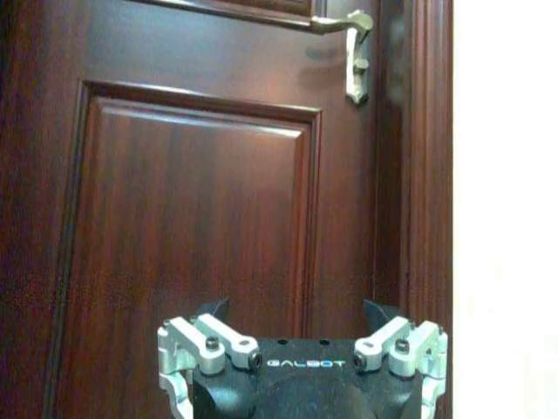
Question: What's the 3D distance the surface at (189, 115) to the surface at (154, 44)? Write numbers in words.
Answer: Five inches.

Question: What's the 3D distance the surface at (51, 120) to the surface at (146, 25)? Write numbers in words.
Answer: Eight inches.

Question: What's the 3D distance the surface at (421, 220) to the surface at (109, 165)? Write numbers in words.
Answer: Twenty-one inches.

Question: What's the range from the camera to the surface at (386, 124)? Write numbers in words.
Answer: Twenty-one inches.

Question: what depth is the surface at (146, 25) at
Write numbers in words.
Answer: Twenty-one inches.

